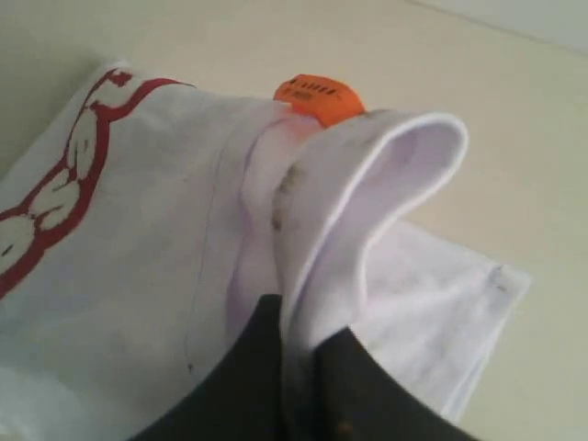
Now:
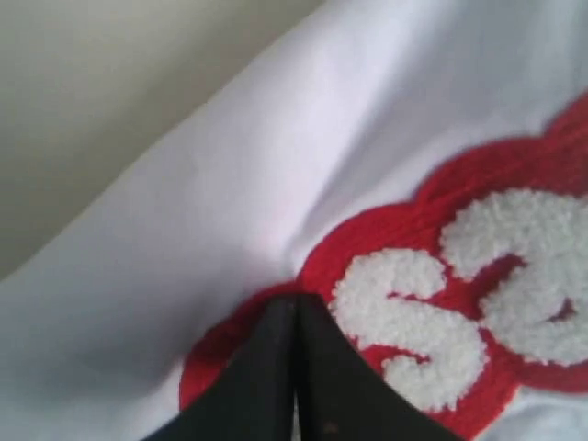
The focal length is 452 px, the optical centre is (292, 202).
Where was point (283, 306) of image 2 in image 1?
on the gripper
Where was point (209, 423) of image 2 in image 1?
on the gripper
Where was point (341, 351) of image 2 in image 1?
on the gripper
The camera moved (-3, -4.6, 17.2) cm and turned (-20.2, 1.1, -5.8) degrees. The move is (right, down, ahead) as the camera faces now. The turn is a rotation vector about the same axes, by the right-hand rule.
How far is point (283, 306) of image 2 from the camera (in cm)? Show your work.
Match in image 1: it moves with the camera, so can't triangulate
Depth ~ 10.7 cm
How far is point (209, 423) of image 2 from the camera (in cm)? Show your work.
Match in image 1: it moves with the camera, so can't triangulate
Depth ~ 6.4 cm
